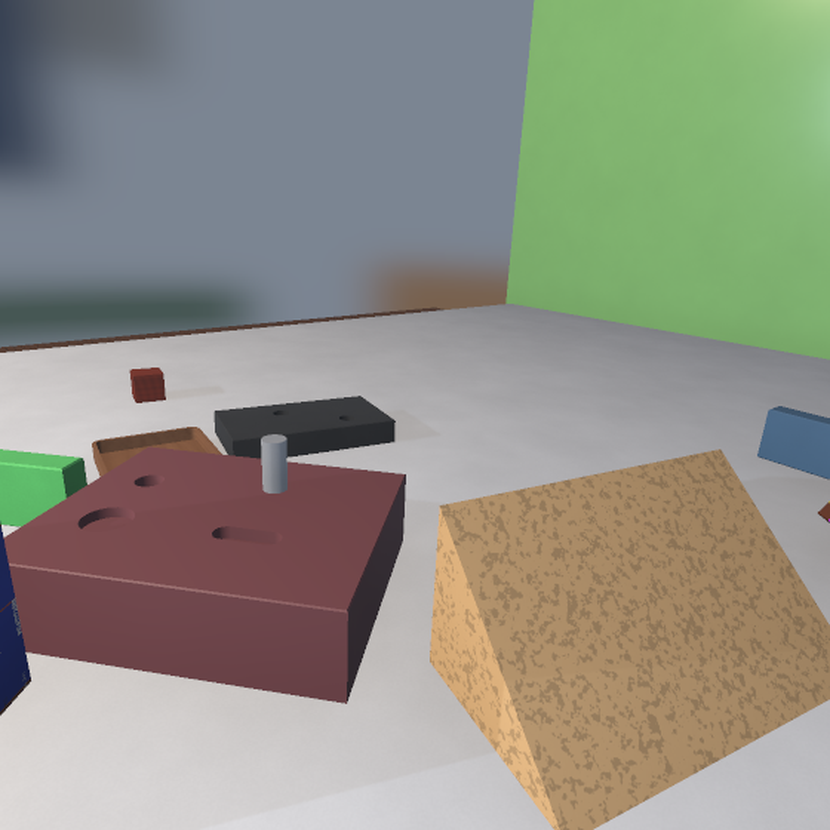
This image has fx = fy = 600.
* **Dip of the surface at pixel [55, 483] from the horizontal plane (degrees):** 90°
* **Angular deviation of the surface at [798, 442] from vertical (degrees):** 0°
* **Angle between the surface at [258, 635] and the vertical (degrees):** 0°
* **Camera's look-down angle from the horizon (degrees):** 19°
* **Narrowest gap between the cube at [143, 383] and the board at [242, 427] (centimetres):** 9cm
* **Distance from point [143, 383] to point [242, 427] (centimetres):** 13cm
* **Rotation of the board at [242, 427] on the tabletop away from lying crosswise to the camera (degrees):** 28°
